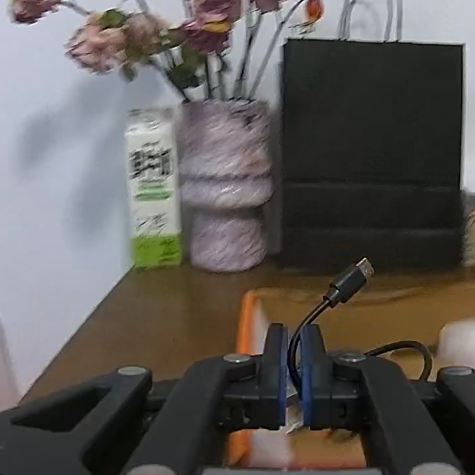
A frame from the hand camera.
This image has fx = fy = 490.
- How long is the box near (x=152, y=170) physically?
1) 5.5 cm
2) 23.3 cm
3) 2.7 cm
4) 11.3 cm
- 2
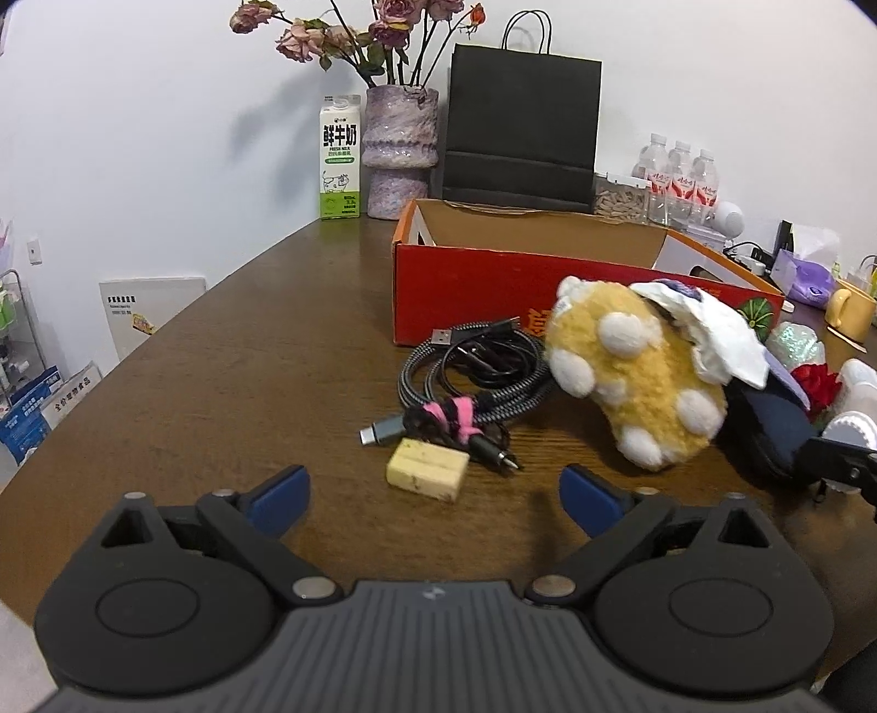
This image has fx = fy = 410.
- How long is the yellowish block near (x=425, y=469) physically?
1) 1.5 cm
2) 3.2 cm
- 2
